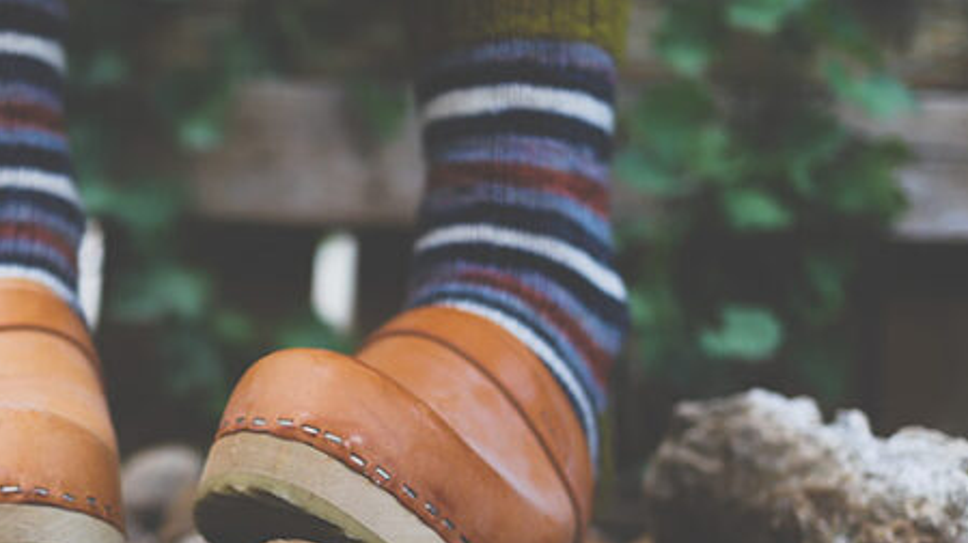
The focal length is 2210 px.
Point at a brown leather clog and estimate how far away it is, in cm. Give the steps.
Location: (408, 457)
Opposite edges: (214, 440), (589, 475)
Span in the image = sqrt((589 - 214)**2 + (475 - 440)**2) = 377 px
Physical span ~ 13.5 cm
Depth = focal length * physical span / span in the image = 2210 * 13.5 / 377 = 79.1 cm
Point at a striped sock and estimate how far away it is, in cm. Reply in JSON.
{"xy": [522, 149], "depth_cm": 91.1}
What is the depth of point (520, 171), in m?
0.911
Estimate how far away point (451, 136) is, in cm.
93.1
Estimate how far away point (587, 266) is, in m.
0.916
